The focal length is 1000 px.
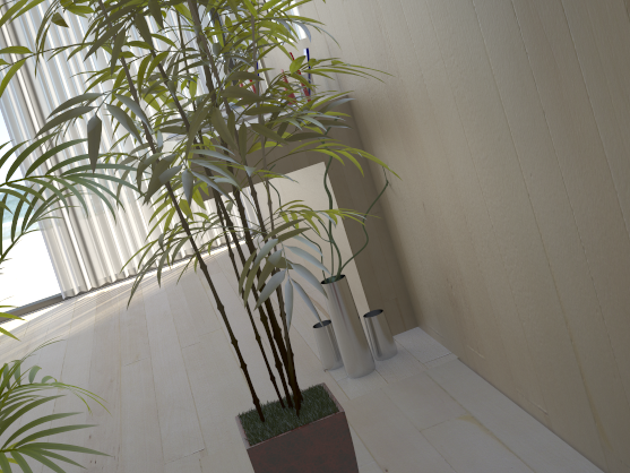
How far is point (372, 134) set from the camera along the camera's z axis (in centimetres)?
295

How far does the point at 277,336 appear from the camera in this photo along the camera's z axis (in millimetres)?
2077

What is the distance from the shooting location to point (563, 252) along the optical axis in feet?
6.00

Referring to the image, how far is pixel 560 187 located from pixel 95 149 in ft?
2.59

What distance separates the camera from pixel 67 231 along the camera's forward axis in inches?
213

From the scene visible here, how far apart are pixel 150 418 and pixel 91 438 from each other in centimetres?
19

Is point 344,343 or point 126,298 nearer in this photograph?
point 344,343

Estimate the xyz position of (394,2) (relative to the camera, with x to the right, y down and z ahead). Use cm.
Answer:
(19, -55, 230)

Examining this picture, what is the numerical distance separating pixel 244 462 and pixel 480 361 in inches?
25.7

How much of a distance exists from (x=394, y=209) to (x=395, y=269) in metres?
0.26

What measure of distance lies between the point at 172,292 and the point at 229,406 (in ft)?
6.25

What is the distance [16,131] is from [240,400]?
9.13 ft

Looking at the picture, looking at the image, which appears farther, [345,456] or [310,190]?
[310,190]

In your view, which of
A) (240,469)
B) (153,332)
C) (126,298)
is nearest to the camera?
(240,469)

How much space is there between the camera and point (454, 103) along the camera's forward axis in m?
2.13

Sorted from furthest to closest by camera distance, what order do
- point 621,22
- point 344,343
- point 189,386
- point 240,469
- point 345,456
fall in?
point 189,386 → point 344,343 → point 240,469 → point 345,456 → point 621,22

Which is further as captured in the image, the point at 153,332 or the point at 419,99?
the point at 153,332

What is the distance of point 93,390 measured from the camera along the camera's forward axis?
371 cm

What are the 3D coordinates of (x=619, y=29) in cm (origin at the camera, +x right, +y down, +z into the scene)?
(42, -28, 134)

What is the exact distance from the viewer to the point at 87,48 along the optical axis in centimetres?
533

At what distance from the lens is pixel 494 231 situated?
7.11 feet

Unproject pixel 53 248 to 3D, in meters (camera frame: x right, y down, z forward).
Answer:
(-1.39, 0.06, 5.45)

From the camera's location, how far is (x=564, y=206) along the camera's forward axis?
175cm
